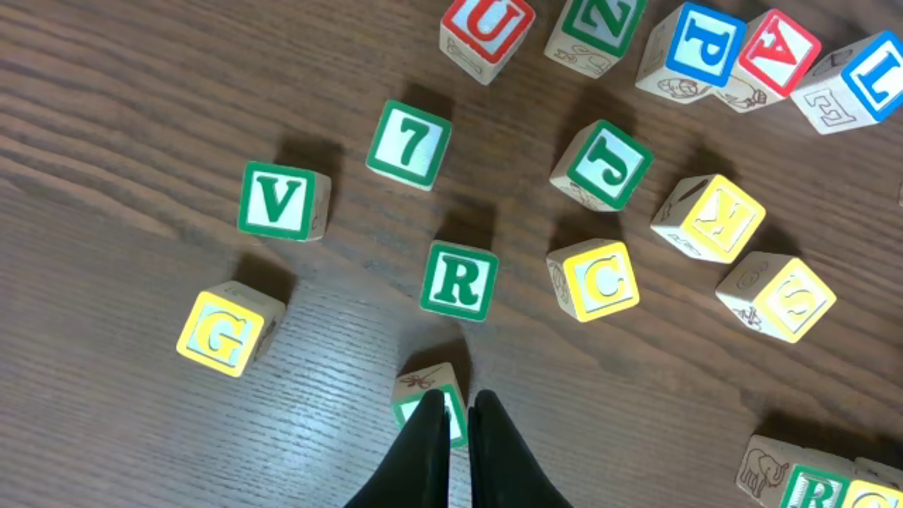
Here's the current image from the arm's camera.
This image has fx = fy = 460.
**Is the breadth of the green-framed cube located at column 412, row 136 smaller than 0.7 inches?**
no

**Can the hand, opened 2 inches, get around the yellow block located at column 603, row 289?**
yes

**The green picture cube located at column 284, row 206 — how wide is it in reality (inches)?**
1.4

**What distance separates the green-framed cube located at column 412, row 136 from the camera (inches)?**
7.6

